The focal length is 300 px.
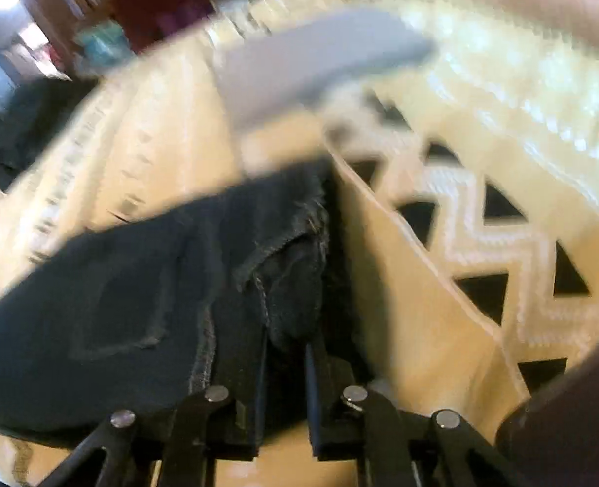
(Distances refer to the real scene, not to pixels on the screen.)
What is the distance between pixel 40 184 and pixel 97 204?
392 millimetres

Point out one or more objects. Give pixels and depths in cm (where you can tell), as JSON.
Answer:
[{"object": "bedspread", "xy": [426, 294], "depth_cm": 18.0}, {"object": "jeans", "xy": [116, 304]}]

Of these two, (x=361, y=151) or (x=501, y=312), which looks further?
(x=361, y=151)

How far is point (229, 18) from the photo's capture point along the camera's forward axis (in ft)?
2.55

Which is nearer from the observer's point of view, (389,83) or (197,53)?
(389,83)

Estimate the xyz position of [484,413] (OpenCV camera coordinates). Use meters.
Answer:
(0.108, 0.094, 0.130)

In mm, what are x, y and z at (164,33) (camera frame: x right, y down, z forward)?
(-645, -1063, 1143)

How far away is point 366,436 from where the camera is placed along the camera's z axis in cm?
5.9

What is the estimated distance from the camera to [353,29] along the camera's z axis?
39.3 cm

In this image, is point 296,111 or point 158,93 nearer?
point 296,111

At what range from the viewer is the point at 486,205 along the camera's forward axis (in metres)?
0.19

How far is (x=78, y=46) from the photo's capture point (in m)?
1.02

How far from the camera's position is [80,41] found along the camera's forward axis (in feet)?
3.23

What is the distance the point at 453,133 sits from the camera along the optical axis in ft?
0.78

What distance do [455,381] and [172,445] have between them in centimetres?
15.5

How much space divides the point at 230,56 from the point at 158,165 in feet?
0.92

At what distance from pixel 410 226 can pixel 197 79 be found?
0.51 meters

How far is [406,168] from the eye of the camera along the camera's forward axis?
238 mm
